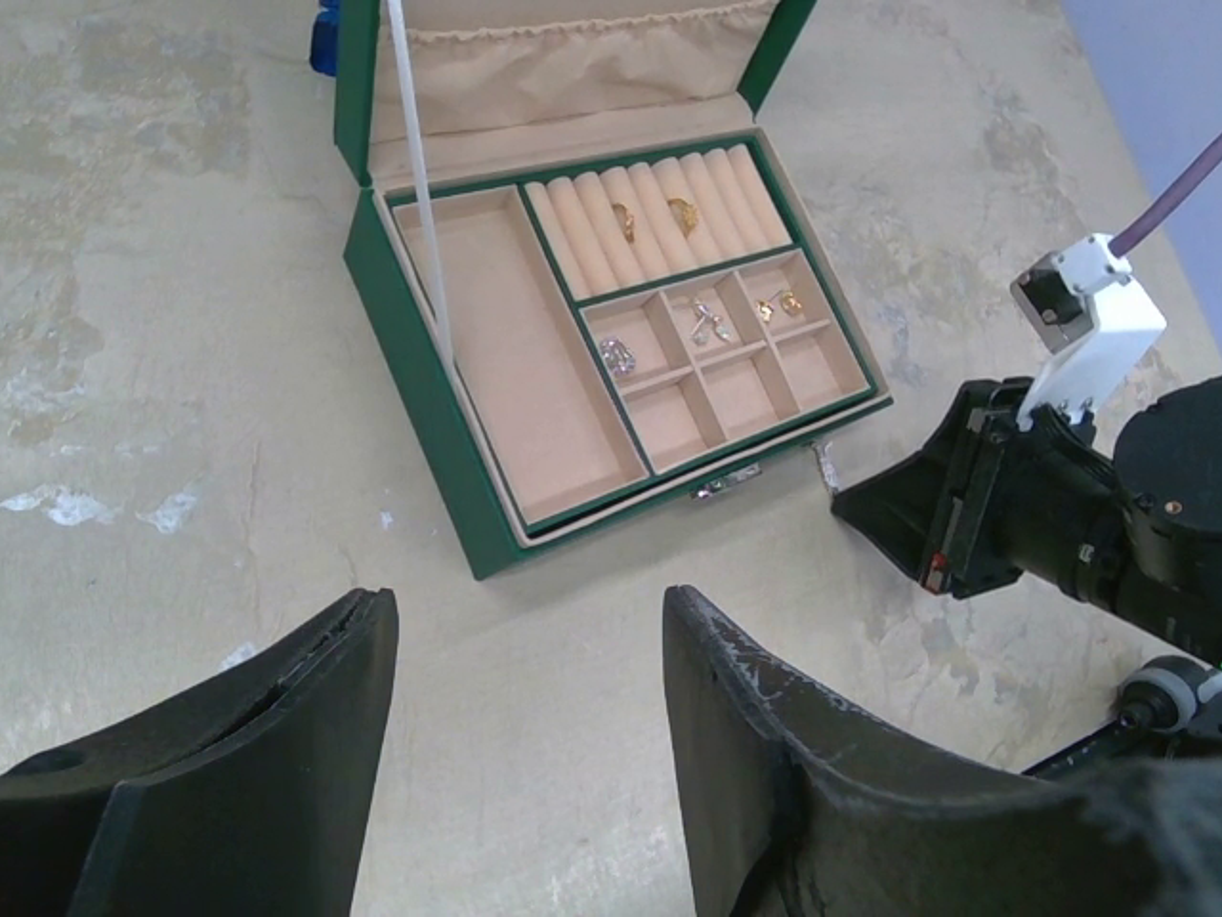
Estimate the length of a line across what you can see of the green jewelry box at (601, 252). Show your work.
True span ≈ 23.5 cm
Opposite edges: (361, 299), (801, 214)
Span in pixels = √((801 - 361)² + (299 - 214)²) = 448 px
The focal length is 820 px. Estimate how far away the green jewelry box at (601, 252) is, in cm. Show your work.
Depth = focal length · true span / span in pixels = 820 · 23.5 / 448 = 43.0 cm
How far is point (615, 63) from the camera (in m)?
0.38
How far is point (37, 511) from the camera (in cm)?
31.8
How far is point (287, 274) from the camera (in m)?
0.38
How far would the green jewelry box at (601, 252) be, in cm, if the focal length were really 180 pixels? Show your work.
Depth = focal length · true span / span in pixels = 180 · 23.5 / 448 = 9.4 cm
